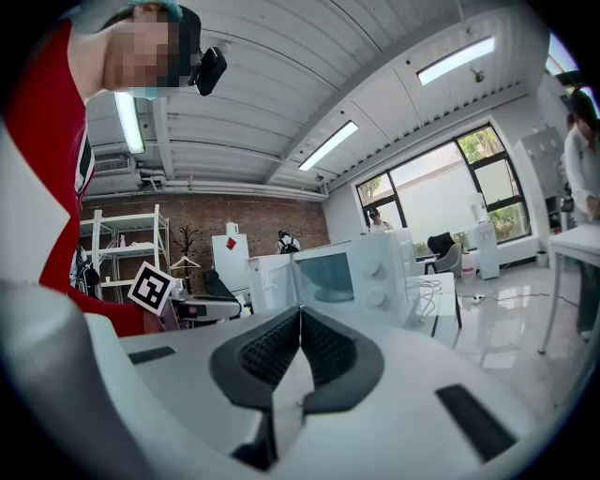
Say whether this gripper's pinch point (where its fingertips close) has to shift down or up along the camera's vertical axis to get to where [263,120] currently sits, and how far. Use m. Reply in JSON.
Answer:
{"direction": "up", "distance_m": 1.666}

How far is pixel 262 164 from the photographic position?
2.501m

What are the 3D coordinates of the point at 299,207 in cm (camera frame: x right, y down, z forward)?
(-4.5, -80.7, 365.2)

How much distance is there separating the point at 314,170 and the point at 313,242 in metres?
1.771

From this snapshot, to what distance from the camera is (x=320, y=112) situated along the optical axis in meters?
1.508

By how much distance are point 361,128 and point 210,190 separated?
9.338 feet

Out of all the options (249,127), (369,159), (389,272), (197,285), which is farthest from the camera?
(369,159)

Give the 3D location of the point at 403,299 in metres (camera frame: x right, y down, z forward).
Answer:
(0.245, 0.146, 0.281)

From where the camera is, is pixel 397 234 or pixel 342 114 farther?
pixel 342 114

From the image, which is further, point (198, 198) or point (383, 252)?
point (198, 198)

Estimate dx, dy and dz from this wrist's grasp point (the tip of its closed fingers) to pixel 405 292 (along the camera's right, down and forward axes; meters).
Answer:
(0.268, 0.081, 0.190)

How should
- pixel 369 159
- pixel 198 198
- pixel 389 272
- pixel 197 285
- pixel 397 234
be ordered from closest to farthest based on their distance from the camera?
1. pixel 389 272
2. pixel 397 234
3. pixel 197 285
4. pixel 198 198
5. pixel 369 159

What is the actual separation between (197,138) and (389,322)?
266.3 cm

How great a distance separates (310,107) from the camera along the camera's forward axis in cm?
148.8

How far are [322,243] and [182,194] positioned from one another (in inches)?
133.74

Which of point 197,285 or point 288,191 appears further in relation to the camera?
point 288,191

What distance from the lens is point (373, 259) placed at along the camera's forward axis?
0.986 ft

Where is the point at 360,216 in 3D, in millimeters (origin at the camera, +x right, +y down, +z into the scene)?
(1430, -542, 3259)

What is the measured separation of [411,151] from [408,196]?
0.940 m

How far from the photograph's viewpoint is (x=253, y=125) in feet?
5.282

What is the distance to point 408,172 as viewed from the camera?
249.2 cm

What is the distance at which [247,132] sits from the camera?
1.711m

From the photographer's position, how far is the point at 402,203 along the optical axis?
2.660 meters

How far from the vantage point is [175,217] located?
201.7cm

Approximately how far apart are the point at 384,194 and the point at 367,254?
10.952ft

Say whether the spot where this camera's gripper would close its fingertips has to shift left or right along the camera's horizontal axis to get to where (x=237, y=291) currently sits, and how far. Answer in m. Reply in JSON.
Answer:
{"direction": "left", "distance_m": 0.911}

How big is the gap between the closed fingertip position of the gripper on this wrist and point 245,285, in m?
2.131
